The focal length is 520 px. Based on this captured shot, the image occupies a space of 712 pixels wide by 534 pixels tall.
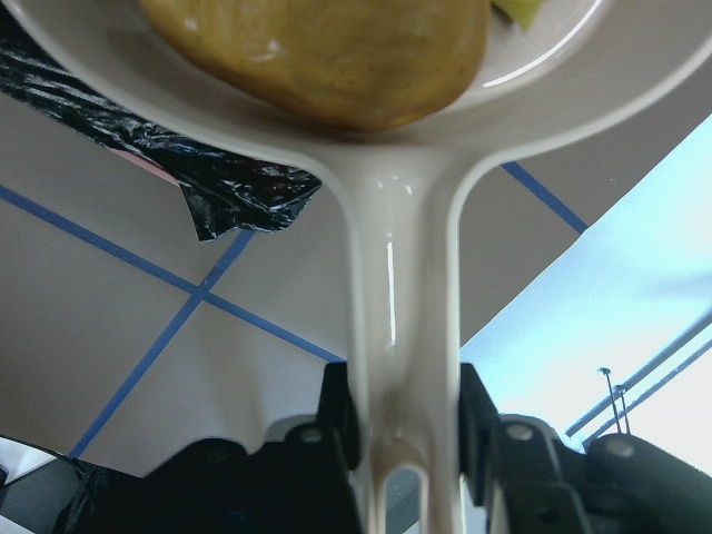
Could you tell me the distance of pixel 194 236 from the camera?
1.324 ft

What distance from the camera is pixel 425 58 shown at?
146mm

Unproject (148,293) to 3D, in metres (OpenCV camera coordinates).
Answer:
(-0.177, 0.022, 0.425)

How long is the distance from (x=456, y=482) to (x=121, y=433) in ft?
1.513

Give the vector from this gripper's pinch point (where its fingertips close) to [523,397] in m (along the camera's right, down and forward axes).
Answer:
(0.511, 0.397, 1.557)

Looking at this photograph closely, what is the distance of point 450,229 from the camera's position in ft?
0.438

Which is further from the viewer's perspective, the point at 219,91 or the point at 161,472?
the point at 219,91

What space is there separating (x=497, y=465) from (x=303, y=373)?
411mm

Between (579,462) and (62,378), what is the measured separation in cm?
47.0

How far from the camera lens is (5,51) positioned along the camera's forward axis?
23.1cm

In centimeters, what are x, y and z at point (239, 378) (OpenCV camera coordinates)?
(-11.8, 10.6, 48.9)

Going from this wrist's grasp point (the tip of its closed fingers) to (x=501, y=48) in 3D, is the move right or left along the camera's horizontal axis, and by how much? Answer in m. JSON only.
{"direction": "right", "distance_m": 0.036}

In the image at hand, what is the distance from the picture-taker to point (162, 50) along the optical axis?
16.5 centimetres

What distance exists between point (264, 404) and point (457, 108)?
40.4 cm

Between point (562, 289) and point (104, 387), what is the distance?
4.223 feet

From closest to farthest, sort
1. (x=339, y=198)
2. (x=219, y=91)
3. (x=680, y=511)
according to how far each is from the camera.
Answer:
(x=680, y=511) → (x=339, y=198) → (x=219, y=91)

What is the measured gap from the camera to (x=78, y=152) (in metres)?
0.357

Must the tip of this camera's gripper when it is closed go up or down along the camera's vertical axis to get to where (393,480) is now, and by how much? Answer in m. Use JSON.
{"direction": "down", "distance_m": 0.020}

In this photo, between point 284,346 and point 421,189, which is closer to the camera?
point 421,189

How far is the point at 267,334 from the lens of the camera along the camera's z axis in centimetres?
46.6

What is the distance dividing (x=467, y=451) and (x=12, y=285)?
403 mm

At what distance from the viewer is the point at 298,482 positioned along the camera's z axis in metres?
0.089

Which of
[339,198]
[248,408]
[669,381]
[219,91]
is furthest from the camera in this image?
[669,381]

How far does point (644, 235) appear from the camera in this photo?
4.663ft

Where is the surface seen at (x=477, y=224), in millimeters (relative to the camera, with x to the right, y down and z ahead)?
(95, -35, 440)

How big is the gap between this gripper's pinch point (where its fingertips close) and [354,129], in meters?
0.082
